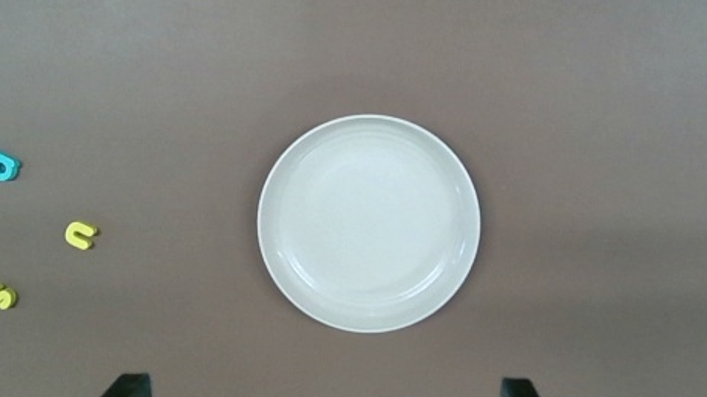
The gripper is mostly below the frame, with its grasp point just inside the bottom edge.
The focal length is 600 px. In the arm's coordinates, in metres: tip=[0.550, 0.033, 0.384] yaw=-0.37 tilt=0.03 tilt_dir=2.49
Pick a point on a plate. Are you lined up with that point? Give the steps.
Plate: pixel (368, 210)
Where the gripper would land: (366, 195)
Error right in the picture: about 0.002 m
Error up in the picture: about -0.014 m
Picture right, in the arm's axes = (cos(yaw), sin(yaw)) = (cos(-0.37), sin(-0.37)) = (0.932, -0.362)
Picture up, in the arm's axes = (-sin(yaw), cos(yaw)) = (0.362, 0.932)
Move = error right * picture right + error up * picture up = 0.002 * (0.932, -0.362) + (-0.014) * (0.362, 0.932) = (-0.003, -0.014) m
New position = tip + move = (0.550, 0.033) + (-0.003, -0.014) = (0.547, 0.019) m
Distance to move = sqrt((-0.003)^2 + (-0.014)^2) = 0.014 m
Lined up (within 0.02 m)? 0.014 < 0.02, so yes
